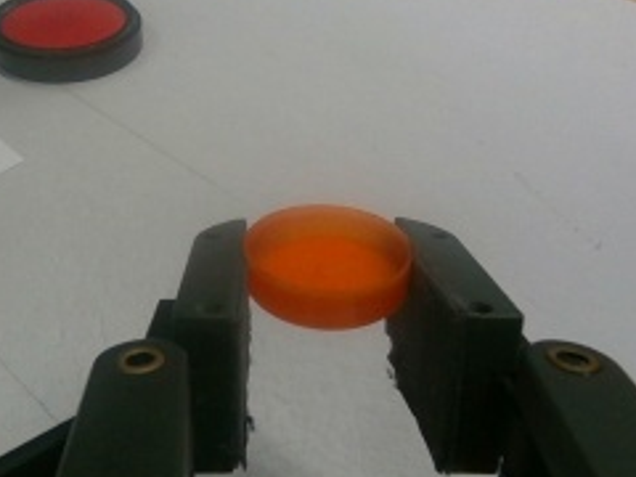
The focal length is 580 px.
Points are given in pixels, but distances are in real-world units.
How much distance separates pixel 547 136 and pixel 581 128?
19mm

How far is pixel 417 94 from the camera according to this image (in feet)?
0.864

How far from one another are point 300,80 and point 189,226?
103 millimetres

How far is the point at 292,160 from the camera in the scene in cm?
22.1

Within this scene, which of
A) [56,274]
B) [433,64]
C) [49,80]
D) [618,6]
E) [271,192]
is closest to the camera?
[56,274]

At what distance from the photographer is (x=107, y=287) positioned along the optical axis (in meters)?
0.170

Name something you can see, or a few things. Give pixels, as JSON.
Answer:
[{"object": "flat orange round cap", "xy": [327, 266]}]

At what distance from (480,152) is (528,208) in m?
0.034

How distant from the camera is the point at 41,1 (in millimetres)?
264

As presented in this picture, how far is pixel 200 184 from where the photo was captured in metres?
0.207

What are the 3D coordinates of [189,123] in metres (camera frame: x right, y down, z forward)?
(-0.053, -0.047, 0.231)

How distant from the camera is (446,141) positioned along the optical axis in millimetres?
241

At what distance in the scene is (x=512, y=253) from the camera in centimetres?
20.1

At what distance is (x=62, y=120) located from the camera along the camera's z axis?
0.222 meters

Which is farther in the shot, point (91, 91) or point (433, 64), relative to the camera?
point (433, 64)

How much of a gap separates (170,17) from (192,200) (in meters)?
0.139

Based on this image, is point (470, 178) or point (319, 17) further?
point (319, 17)

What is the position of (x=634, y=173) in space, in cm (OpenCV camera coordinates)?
(12.6, -2.6, 24.0)
